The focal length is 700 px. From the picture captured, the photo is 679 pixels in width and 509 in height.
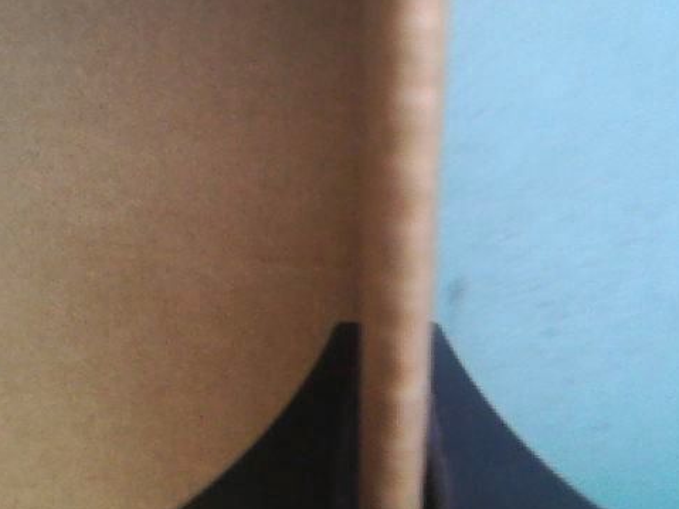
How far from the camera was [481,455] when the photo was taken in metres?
0.081

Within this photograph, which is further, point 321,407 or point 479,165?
point 479,165

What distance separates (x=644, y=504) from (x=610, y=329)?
7.5 cm

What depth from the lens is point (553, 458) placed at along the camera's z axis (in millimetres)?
301

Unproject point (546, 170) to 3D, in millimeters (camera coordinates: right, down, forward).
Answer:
(87, -35, 288)

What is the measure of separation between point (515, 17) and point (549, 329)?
13.1 cm

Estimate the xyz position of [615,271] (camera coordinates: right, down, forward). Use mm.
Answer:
(117, 7, 293)

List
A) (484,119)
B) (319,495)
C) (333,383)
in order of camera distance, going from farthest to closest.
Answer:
(484,119), (333,383), (319,495)

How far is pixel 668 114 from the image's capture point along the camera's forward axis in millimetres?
285

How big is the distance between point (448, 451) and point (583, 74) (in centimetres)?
23.9

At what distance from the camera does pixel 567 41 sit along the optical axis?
0.919 ft

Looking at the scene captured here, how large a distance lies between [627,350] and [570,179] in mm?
77

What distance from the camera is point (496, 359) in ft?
0.973

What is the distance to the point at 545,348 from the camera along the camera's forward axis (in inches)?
11.67

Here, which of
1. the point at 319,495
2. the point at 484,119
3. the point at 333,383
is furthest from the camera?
the point at 484,119

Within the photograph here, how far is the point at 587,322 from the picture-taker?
0.296 m

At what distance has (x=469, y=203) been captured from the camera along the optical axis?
289 millimetres

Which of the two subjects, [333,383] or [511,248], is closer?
[333,383]

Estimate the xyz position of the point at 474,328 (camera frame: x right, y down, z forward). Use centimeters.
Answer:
(5.7, 3.1, 29.5)

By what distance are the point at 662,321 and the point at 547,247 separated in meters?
0.059

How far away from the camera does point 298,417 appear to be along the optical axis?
0.296ft

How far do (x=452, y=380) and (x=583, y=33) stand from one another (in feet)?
0.742
